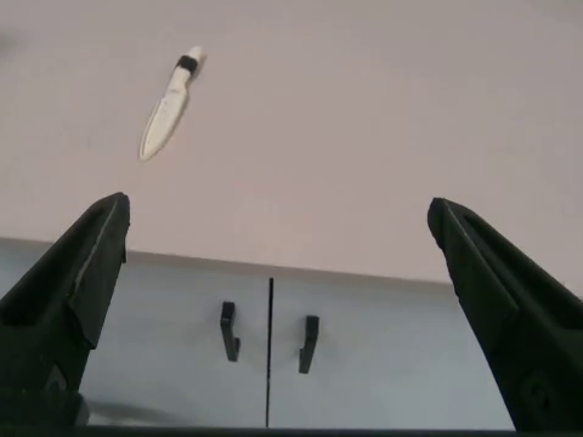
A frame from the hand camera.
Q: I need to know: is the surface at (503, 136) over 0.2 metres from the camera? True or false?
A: True.
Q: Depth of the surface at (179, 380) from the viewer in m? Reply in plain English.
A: Roughly 0.553 metres from the viewpoint.
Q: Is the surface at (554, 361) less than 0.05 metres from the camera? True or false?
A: False.
